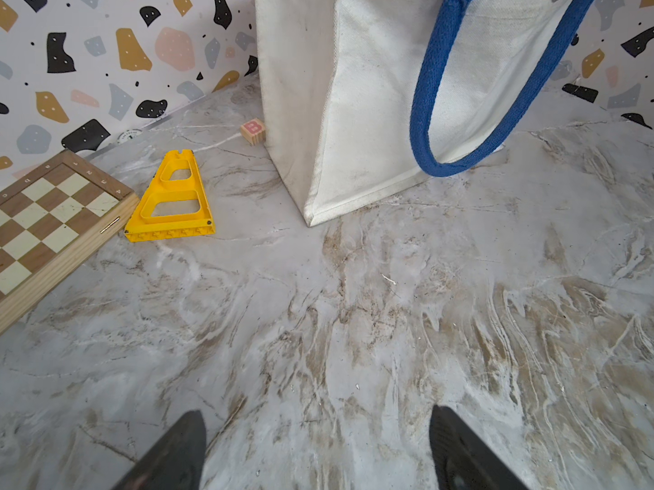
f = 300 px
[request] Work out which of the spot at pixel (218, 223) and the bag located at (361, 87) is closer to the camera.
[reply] The bag located at (361, 87).
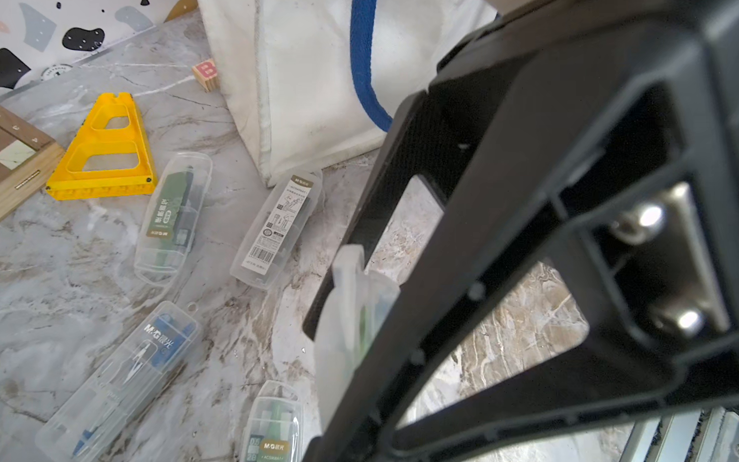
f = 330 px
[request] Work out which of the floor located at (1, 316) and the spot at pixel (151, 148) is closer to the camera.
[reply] The floor located at (1, 316).
